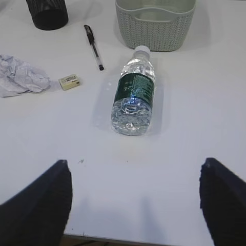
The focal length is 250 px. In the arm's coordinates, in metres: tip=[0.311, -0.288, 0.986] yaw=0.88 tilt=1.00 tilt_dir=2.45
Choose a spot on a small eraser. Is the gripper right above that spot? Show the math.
Small eraser: at (69, 81)
Where the gripper would land: (131, 234)
Gap right in the image: about -0.110 m
Gap up in the image: about 0.251 m
Image right, in the arm's axes = (cos(yaw), sin(yaw)) = (cos(0.88), sin(0.88)) = (0.637, 0.771)
Image up, in the arm's axes = (-sin(yaw), cos(yaw)) = (-0.771, 0.637)
Move = gap right * image right + gap up * image up = -0.110 * (0.637, 0.771) + 0.251 * (-0.771, 0.637) = (-0.264, 0.075) m
New position = tip + move = (0.311, -0.288) + (-0.264, 0.075) = (0.047, -0.213) m
Length of the move = sqrt((-0.264)^2 + 0.075^2) = 0.274 m
Lined up (within 0.02 m)? 0.274 >= 0.02, so no
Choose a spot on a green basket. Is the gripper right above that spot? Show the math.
Green basket: at (155, 21)
Where the gripper would land: (131, 234)
Gap right in the image: about 0.045 m
Gap up in the image: about 0.340 m
Image right, in the arm's axes = (cos(yaw), sin(yaw)) = (cos(0.88), sin(0.88)) = (0.637, 0.771)
Image up, in the arm's axes = (-sin(yaw), cos(yaw)) = (-0.771, 0.637)
Move = gap right * image right + gap up * image up = 0.045 * (0.637, 0.771) + 0.340 * (-0.771, 0.637) = (-0.233, 0.251) m
New position = tip + move = (0.311, -0.288) + (-0.233, 0.251) = (0.078, -0.037) m
Length of the move = sqrt((-0.233)^2 + 0.251^2) = 0.342 m
Lined up (within 0.02 m)? 0.342 >= 0.02, so no
